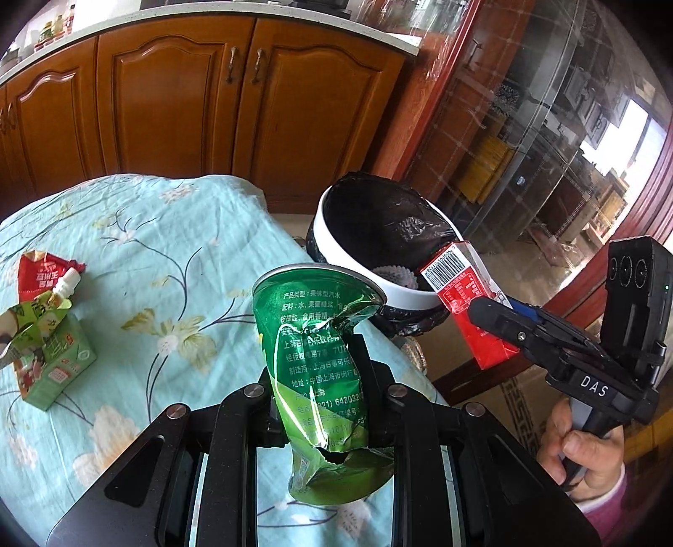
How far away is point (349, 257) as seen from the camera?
242 millimetres

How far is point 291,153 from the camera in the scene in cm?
77.5

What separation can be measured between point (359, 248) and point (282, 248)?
0.165 metres

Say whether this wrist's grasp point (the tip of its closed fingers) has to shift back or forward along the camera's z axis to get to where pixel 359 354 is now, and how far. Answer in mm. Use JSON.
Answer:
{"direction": "back", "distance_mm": 37}

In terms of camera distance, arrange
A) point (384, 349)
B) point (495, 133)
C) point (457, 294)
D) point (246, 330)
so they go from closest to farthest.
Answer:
point (457, 294)
point (246, 330)
point (384, 349)
point (495, 133)

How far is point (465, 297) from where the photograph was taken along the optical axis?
0.146 m

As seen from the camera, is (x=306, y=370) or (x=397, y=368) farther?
(x=397, y=368)

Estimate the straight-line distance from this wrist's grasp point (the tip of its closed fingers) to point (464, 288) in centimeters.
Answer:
9.3

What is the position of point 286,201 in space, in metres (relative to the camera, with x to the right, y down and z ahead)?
(-0.140, -0.278, 0.935)

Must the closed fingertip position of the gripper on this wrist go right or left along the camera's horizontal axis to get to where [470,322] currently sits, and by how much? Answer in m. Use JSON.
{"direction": "right", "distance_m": 0.086}

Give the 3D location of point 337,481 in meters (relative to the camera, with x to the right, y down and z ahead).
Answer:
(0.004, 0.065, 0.063)

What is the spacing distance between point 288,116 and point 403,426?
2.652 ft

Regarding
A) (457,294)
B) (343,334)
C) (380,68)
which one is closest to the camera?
(343,334)

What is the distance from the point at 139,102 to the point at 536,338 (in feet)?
2.932

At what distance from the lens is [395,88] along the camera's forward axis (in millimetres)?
685

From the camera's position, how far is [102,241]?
0.684ft

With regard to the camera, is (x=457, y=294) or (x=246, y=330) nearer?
(x=457, y=294)

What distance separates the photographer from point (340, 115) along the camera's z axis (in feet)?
2.300

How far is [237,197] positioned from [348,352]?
0.888 feet

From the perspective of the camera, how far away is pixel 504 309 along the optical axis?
118 millimetres

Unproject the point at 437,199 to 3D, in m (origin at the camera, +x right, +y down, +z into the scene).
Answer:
(0.319, -0.215, 0.658)

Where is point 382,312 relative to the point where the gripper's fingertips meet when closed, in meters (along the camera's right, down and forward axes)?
(0.059, 0.001, 0.124)

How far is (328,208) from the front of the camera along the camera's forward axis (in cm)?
29.6

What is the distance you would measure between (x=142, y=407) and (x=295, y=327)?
0.501 feet

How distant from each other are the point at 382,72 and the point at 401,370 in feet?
2.633

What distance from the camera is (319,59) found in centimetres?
53.3
